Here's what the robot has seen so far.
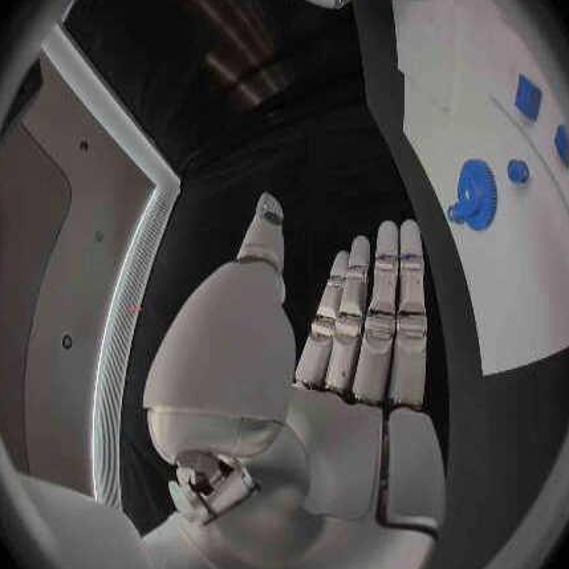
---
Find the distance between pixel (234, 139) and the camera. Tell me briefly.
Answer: Estimated at 132.3 centimetres.
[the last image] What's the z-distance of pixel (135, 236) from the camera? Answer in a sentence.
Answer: It's 119.1 centimetres away.
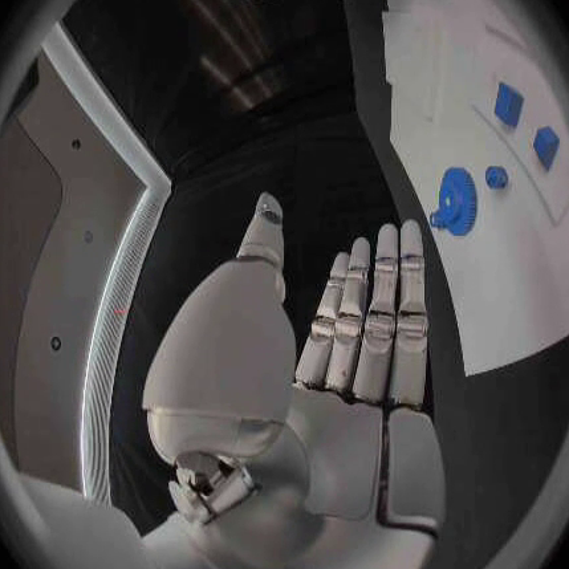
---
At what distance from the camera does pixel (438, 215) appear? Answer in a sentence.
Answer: Its depth is about 16.0 centimetres.
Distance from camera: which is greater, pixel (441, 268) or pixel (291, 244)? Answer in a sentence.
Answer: I think pixel (291, 244).
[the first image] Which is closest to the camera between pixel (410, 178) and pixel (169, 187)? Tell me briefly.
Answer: Going with pixel (410, 178).
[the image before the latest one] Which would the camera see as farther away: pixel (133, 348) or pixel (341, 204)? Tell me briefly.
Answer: Probably pixel (133, 348).
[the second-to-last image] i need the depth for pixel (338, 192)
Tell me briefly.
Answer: Estimated at 82.4 centimetres.
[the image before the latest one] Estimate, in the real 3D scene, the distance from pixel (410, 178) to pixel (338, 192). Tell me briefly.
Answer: Roughly 59.7 centimetres.
